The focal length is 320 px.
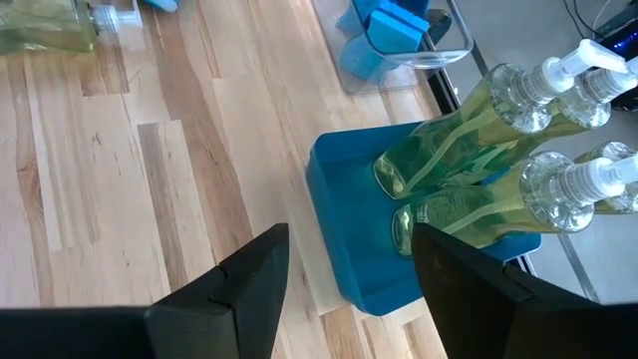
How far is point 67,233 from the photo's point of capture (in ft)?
0.96

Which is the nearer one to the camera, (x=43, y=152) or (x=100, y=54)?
(x=43, y=152)

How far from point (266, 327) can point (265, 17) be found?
0.45 m

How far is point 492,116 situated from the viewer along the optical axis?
0.821 ft

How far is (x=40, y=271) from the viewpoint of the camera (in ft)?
0.91

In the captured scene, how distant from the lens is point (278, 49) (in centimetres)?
43.2

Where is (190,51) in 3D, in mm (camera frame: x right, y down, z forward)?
(-163, -155, 389)

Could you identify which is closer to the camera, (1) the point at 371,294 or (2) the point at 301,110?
(1) the point at 371,294

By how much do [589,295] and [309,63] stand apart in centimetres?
196.6

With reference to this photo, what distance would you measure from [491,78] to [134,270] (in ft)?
1.16

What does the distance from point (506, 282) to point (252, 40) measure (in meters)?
0.43

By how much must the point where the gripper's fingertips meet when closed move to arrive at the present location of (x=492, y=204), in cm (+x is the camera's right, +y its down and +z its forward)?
(12.8, 0.3, 15.6)

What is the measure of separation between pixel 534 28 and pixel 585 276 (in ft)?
5.42

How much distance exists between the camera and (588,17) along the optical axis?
2470mm

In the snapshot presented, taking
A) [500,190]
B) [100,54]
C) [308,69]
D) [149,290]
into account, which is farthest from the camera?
[308,69]

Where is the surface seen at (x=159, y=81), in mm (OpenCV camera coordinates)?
(-189, -111, 365)

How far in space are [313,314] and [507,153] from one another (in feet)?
0.81

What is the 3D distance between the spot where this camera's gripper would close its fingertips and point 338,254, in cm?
22.9

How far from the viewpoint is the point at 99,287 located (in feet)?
0.94

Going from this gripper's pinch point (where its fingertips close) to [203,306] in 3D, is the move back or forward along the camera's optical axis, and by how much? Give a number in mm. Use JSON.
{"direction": "back", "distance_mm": 53}

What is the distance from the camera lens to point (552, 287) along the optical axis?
2.51 inches

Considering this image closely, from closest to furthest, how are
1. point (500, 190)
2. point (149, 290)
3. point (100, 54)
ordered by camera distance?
point (500, 190), point (149, 290), point (100, 54)

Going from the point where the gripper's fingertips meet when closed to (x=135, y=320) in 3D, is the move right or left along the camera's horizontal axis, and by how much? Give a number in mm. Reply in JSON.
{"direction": "left", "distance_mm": 31}

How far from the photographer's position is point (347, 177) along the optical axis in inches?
15.94

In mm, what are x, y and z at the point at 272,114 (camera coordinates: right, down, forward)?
(-64, -80, 399)

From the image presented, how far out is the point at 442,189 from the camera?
33.4 cm

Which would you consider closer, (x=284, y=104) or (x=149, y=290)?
(x=149, y=290)
